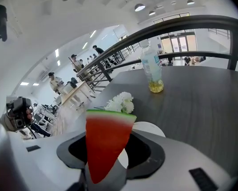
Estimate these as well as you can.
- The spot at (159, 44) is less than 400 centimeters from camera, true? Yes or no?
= No.
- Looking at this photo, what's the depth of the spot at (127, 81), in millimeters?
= 480
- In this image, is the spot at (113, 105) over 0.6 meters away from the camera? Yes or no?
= No.
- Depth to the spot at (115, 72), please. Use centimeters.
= 302.5
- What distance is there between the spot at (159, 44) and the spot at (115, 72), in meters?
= 5.719
